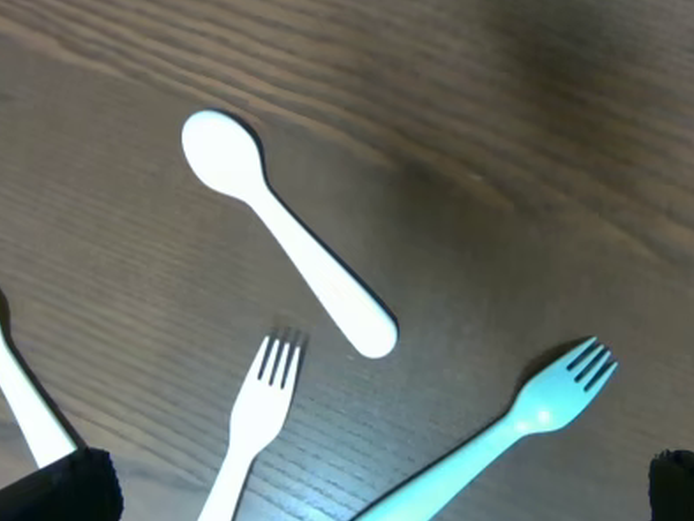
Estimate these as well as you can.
[INFO] measured depth of the point at column 318, row 428: 279 millimeters
[INFO] viewer distance to the point at column 316, row 226: 294 millimeters
[INFO] the point at column 297, row 89 camera range: 307 millimeters
[INFO] closer to viewer the point at column 147, row 451 vs the point at column 80, row 2: The point at column 147, row 451
[INFO] range to the point at column 96, row 129: 317 millimeters
[INFO] the point at column 283, row 488 z-depth: 276 millimeters
[INFO] range the point at column 316, row 226 to the point at column 297, row 89: 75 millimeters
[INFO] Euclidean the point at column 80, row 2–the point at column 318, row 428: 268 millimeters
